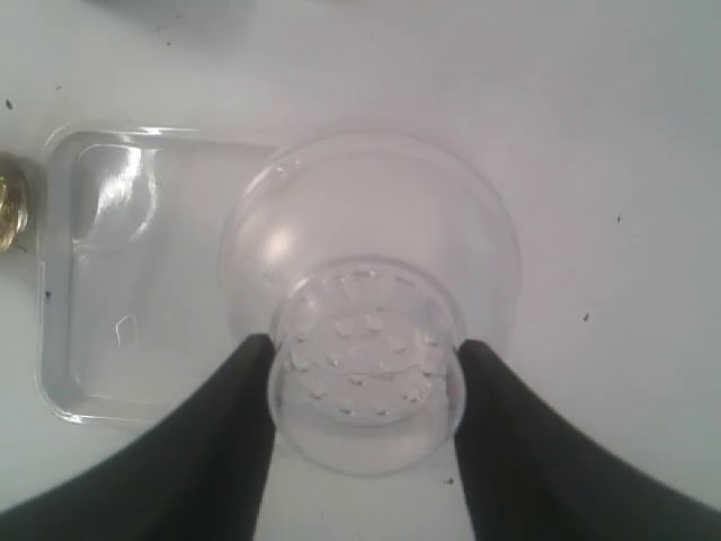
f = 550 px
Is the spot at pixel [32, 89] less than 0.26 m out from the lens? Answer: no
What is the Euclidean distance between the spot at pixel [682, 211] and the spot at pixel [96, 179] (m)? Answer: 0.325 m
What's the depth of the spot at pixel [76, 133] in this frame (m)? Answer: 0.326 m
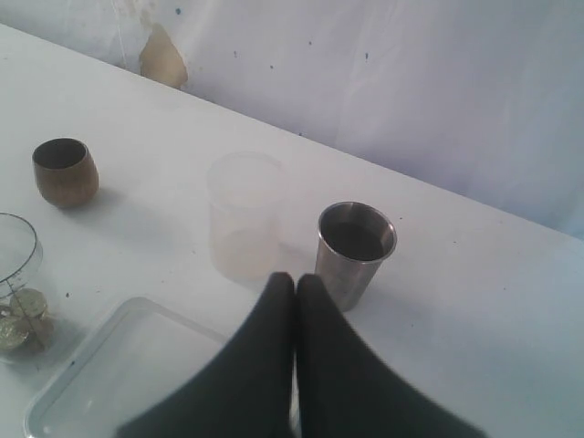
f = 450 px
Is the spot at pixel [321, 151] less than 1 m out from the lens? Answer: yes
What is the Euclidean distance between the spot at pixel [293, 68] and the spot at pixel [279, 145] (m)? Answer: 0.135 m
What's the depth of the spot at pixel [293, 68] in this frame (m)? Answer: 0.789 m
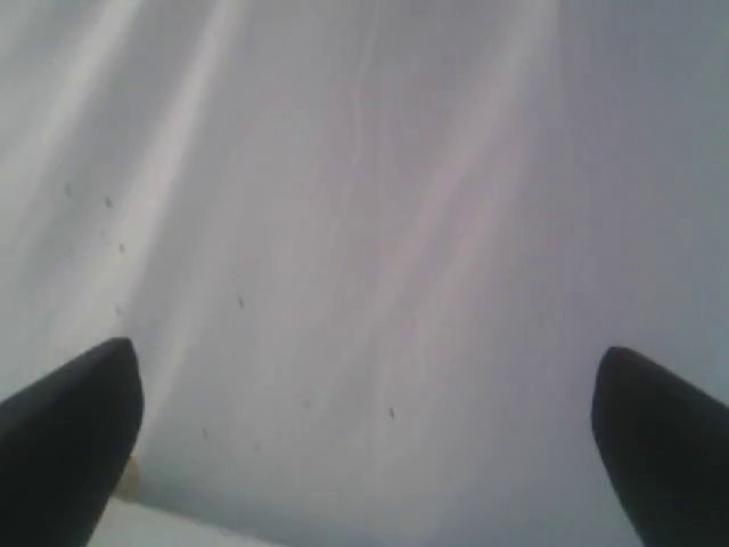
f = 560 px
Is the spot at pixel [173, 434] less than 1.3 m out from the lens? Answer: yes
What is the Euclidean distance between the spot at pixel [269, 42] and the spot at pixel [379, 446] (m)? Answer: 0.408 m
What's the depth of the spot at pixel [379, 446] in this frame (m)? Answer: 0.531 m
